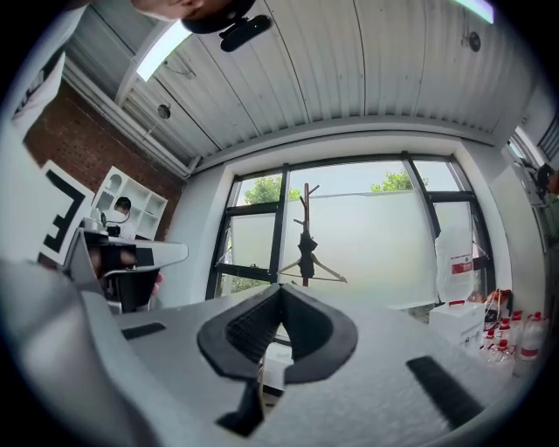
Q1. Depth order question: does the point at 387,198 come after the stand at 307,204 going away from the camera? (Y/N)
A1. Y

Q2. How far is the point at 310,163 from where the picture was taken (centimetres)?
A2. Roughly 172.8 centimetres from the viewpoint.

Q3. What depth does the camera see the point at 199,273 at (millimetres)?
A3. Somewhere near 1450 millimetres.

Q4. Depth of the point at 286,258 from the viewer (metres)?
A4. I'd say 1.418 metres.

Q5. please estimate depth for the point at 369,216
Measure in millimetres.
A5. About 1224 millimetres.

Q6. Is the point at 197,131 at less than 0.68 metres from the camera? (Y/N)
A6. N

